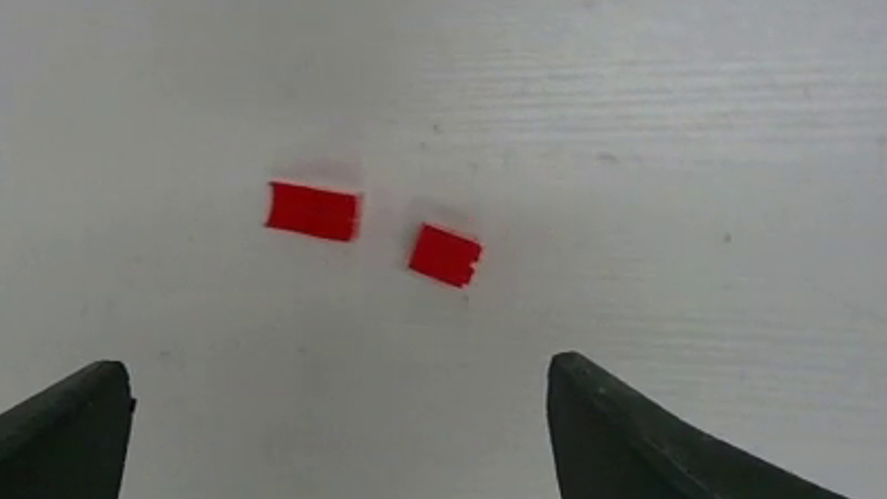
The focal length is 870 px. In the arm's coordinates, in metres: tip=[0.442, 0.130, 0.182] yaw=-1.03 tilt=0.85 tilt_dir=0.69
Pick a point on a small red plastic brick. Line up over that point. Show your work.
Small red plastic brick: at (443, 254)
Where the gripper would land: (426, 300)
Offset right in the image ≈ 0.007 m
Offset up in the image ≈ 0.016 m
Image right, in the arm's axes = (cos(yaw), sin(yaw)) = (cos(-1.03), sin(-1.03)) = (0.515, -0.857)
Image up, in the arm's axes = (-sin(yaw), cos(yaw)) = (0.857, 0.515)
Move = offset right * image right + offset up * image up = 0.007 * (0.515, -0.857) + 0.016 * (0.857, 0.515) = (0.017, 0.002) m
Goal = tip + move = (0.442, 0.130) + (0.017, 0.002) = (0.459, 0.132) m
Distance to move = sqrt(0.017^2 + 0.002^2) = 0.017 m
Lined up before the move (within 0.02 m)? 0.017 < 0.02, so yes
